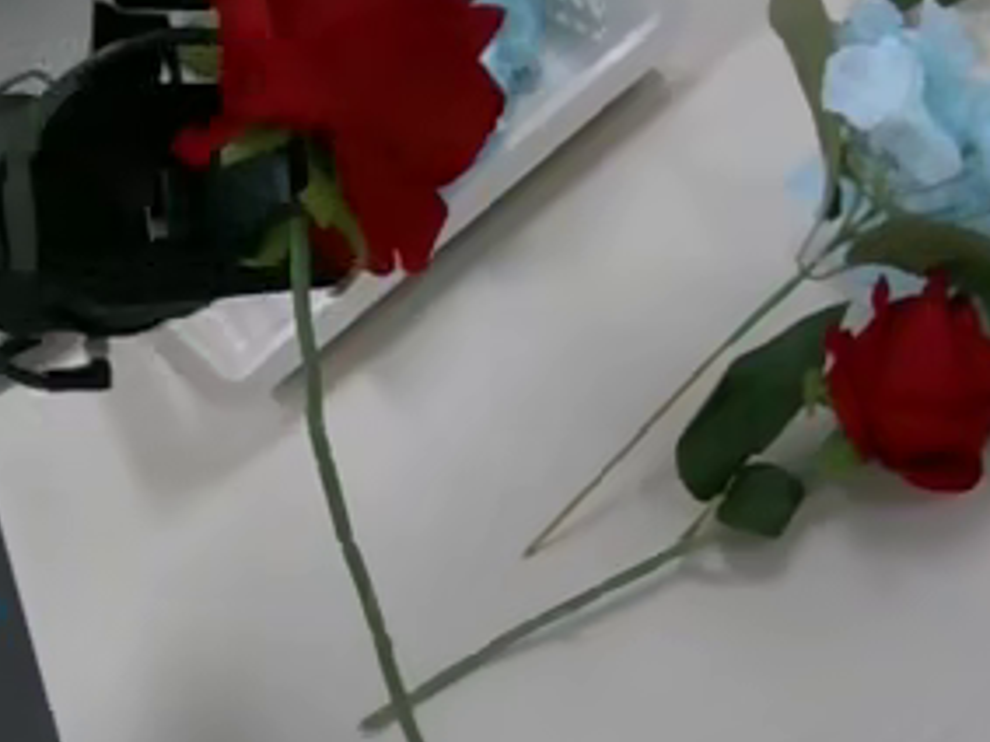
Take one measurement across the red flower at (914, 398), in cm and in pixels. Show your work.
Real size: about 6.3 cm
Endpoints: (859, 454), (985, 327)
Size in pixels = sqrt((985 - 859)^2 + (454 - 327)^2) = 179 px
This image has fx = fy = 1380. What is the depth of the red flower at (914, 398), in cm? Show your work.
Depth = focal length * real size / size in pixels = 1380 * 6.3 / 179 = 48.6 cm
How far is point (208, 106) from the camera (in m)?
0.406
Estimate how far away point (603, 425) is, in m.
0.664
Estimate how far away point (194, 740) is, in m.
0.701
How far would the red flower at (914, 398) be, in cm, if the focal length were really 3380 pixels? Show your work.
Depth = focal length * real size / size in pixels = 3380 * 6.3 / 179 = 119.0 cm
